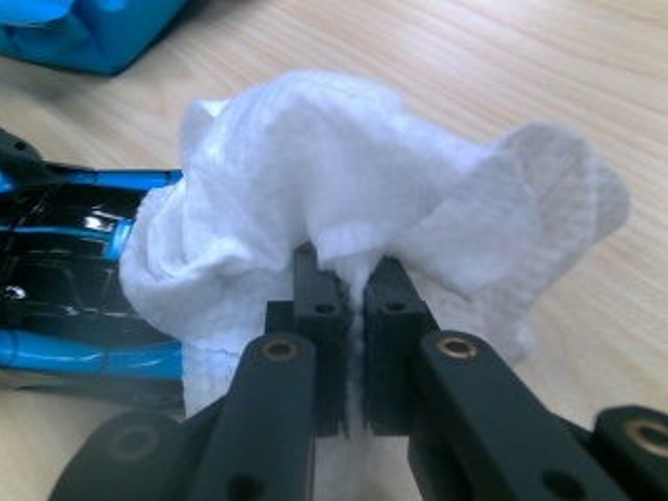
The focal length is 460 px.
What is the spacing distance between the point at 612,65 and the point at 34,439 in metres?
0.234

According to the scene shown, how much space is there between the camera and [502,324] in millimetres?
96

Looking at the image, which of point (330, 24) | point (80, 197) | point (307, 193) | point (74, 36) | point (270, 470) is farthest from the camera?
point (330, 24)

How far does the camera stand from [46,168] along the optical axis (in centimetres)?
12.9

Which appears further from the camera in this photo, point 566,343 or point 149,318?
point 566,343

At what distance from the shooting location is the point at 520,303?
3.80 inches

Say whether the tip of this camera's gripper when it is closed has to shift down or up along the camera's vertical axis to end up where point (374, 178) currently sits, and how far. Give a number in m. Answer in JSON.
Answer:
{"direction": "up", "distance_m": 0.020}

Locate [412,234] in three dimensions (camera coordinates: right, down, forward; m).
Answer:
(0.015, -0.003, 0.091)

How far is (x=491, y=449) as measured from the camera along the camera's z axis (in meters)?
0.050

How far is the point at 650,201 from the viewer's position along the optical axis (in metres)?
0.149

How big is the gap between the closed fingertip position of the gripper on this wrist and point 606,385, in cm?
7.4

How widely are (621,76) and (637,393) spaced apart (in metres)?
0.123

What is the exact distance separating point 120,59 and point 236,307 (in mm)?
154

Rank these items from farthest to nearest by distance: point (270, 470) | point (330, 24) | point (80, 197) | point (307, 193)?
1. point (330, 24)
2. point (80, 197)
3. point (307, 193)
4. point (270, 470)

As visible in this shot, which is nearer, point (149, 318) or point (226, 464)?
point (226, 464)

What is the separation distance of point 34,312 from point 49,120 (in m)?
0.115

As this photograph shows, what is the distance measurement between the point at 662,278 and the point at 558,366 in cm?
4.3

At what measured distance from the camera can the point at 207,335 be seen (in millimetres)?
89

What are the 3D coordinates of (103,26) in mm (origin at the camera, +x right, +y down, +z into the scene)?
(-92, -90, 174)

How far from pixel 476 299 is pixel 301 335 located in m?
0.043

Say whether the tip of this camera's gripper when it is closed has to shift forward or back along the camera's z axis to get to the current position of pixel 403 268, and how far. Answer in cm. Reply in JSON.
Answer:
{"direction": "back", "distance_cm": 2.5}

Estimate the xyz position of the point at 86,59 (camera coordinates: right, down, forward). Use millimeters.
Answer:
(-105, -81, 184)

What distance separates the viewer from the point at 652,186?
0.152 m

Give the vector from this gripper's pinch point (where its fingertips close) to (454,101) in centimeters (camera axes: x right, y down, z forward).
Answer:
(4.5, -6.3, 6.3)

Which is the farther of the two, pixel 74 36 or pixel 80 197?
pixel 74 36

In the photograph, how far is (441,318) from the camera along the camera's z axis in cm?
9.6

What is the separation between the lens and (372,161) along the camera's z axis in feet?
0.281
